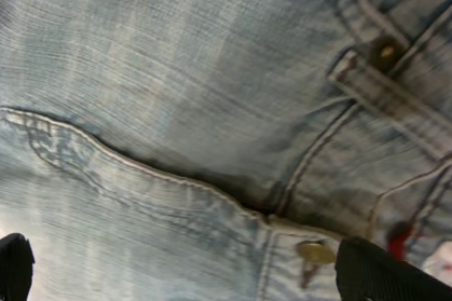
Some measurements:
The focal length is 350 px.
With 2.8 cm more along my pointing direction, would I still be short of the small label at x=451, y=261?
yep
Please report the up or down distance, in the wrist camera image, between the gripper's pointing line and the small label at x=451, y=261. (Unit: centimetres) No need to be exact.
5 cm down
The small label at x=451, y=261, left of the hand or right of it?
right
